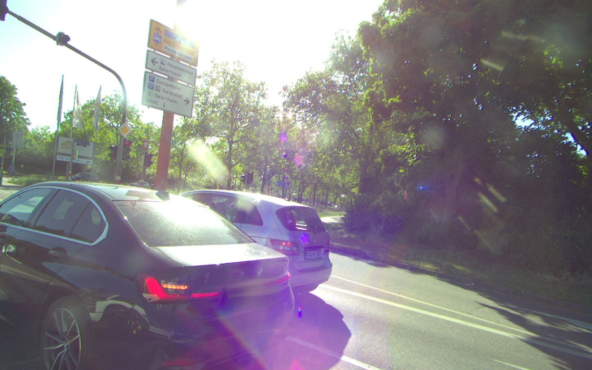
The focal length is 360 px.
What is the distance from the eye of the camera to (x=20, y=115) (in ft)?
180

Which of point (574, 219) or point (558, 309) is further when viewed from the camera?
point (574, 219)

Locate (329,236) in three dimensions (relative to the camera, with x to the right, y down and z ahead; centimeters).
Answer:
(56, 84, 598)

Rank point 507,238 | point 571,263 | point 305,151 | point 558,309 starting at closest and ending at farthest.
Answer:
point 558,309
point 571,263
point 507,238
point 305,151

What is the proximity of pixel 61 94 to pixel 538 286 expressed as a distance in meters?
38.3

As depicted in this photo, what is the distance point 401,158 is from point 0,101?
68.1 m

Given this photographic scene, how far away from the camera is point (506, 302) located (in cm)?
815

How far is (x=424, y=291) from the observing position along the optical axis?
8163mm

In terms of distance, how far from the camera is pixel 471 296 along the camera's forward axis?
829 centimetres

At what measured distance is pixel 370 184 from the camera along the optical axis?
33.3m

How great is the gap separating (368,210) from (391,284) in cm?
960

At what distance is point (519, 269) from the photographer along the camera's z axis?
11.5 metres

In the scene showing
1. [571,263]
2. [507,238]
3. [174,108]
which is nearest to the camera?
[571,263]

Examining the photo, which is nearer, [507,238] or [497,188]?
[507,238]

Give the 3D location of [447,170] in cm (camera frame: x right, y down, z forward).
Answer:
(540, -48, 1292)

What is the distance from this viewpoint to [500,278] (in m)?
10.3

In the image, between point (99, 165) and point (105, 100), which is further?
point (99, 165)

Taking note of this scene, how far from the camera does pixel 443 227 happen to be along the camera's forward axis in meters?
13.9

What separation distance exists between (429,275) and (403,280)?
193 cm

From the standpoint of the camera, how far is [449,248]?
13.5 m

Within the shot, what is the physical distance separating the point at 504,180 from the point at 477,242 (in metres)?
4.87

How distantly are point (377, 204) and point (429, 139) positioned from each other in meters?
5.26

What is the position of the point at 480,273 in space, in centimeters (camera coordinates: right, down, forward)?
(562, 260, 1087)
